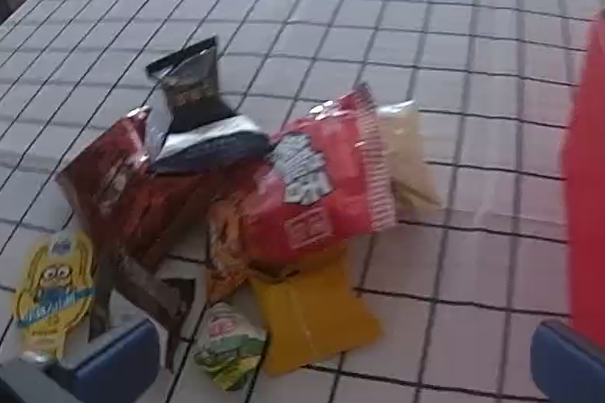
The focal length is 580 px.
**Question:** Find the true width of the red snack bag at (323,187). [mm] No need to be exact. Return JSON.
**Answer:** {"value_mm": 76}

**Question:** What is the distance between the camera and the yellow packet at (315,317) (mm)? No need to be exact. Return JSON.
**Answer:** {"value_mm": 273}

